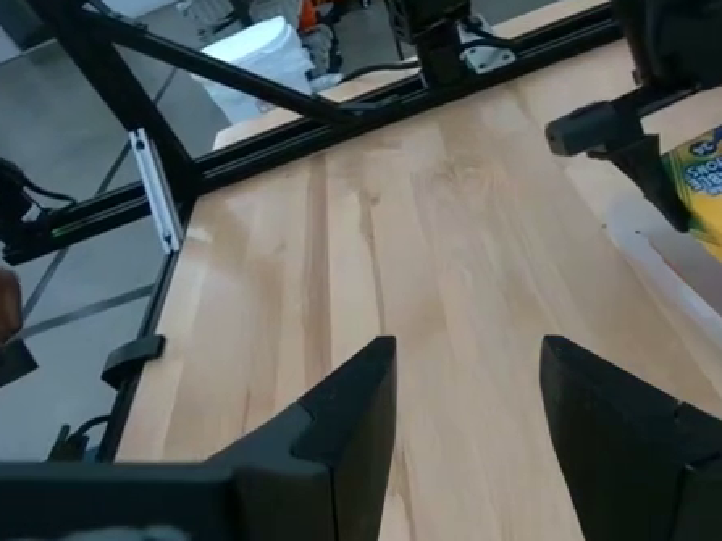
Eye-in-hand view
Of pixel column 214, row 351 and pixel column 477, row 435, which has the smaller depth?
Pixel column 477, row 435, by the look of it.
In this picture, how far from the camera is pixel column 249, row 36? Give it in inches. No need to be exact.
Pixel column 249, row 36 sits about 82 inches away.
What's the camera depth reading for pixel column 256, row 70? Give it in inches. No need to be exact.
That's 79 inches.
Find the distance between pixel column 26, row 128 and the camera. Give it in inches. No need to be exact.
161 inches.
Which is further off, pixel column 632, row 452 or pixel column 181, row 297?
The more distant is pixel column 181, row 297.
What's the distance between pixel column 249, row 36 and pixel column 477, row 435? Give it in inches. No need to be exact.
About 82 inches apart.
